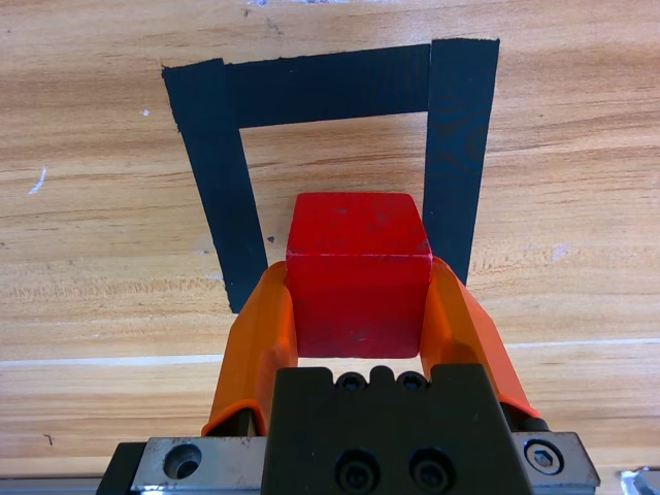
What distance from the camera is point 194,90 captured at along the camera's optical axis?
0.129 metres

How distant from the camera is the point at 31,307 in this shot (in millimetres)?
185

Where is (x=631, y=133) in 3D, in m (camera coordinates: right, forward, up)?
(0.100, 0.132, 0.039)

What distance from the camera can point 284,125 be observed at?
5.28 inches

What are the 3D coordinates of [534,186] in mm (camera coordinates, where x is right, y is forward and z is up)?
(73, 144, 23)

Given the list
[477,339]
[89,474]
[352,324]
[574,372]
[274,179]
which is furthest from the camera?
[89,474]

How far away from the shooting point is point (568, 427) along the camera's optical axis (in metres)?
0.225

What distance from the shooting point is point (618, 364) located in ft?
0.639

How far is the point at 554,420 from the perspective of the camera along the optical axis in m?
0.221

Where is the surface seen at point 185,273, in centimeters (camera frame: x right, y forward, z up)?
(-6.1, 17.1, -1.0)

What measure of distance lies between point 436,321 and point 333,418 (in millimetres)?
46

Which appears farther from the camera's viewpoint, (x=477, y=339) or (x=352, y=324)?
(x=352, y=324)

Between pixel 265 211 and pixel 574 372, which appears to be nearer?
pixel 265 211

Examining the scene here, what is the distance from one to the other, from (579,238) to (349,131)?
0.099 metres

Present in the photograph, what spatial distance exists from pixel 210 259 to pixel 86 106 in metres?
0.069

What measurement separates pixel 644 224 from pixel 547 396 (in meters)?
0.105

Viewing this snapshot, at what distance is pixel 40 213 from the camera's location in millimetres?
156

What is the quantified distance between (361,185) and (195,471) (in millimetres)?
104

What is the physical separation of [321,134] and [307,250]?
1.79 inches

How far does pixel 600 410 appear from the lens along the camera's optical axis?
0.709ft

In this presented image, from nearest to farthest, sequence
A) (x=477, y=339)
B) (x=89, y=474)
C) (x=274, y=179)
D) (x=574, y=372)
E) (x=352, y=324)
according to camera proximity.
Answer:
(x=477, y=339) < (x=352, y=324) < (x=274, y=179) < (x=574, y=372) < (x=89, y=474)

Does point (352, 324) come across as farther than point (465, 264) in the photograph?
No

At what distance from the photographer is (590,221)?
15.1 centimetres
